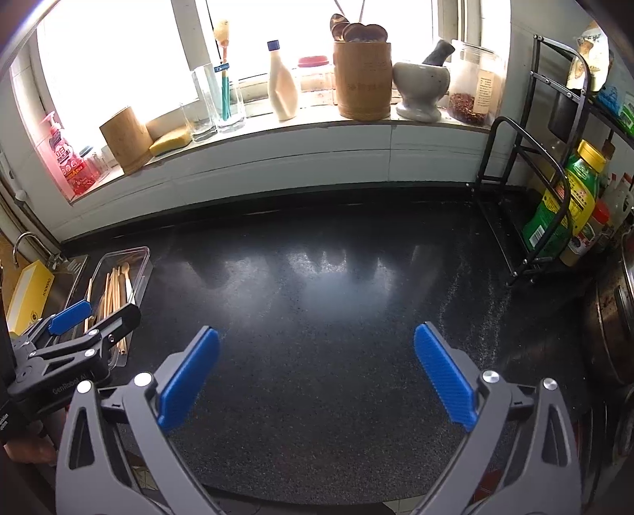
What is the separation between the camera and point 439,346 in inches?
3.45

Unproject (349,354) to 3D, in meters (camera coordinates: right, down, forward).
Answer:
(0.043, 0.130, 0.316)

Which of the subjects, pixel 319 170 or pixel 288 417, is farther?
pixel 319 170

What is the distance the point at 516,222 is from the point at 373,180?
32.2 centimetres

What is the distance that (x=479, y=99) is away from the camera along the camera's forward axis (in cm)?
29.4

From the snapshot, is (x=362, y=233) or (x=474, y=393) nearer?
(x=474, y=393)

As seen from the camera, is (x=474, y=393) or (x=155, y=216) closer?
(x=474, y=393)

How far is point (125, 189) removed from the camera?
1.441ft

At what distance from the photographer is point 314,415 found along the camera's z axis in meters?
0.27

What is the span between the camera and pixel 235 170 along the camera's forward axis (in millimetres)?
438

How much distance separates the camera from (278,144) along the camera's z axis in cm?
39.6

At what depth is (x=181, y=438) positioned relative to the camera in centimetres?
24.9

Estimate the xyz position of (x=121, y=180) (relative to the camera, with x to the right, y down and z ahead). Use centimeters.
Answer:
(-47.2, -19.1, 42.0)

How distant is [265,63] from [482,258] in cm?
56.6

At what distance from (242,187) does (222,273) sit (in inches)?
7.20

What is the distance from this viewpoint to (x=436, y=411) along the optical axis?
9.81 inches

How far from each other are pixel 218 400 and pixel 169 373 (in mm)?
285
